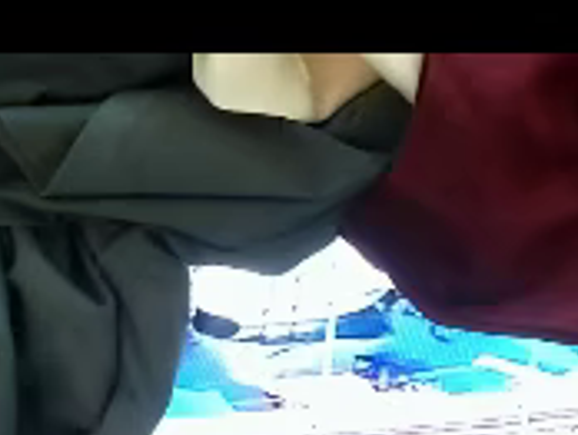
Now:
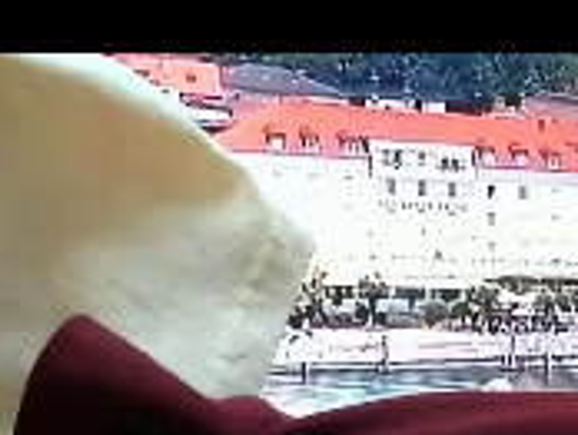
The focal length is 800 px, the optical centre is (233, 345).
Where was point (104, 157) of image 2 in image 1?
out of view
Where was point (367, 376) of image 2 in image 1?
out of view
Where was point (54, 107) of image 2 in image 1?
out of view
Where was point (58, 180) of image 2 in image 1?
out of view
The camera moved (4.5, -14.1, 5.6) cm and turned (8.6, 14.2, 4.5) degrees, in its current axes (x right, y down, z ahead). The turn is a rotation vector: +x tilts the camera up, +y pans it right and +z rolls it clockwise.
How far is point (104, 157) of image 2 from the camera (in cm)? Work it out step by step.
Match in image 1: out of view, so can't triangulate
Estimated depth ≈ 22.6 cm
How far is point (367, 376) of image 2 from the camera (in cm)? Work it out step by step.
Match in image 1: out of view, so can't triangulate
Estimated depth ≈ 28.5 cm
